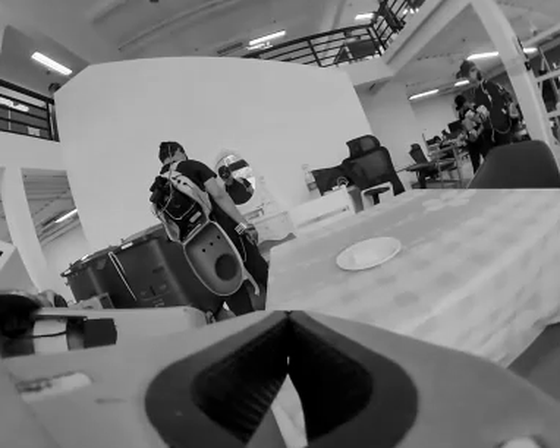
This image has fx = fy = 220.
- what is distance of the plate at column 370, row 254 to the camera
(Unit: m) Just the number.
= 0.48
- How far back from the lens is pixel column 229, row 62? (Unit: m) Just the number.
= 2.14
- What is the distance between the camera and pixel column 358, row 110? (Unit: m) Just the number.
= 2.27
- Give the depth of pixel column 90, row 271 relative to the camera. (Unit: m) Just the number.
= 1.77
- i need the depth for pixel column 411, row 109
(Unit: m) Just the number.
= 4.16
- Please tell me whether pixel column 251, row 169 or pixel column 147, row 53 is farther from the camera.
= pixel column 147, row 53
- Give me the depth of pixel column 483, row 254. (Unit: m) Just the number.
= 0.28
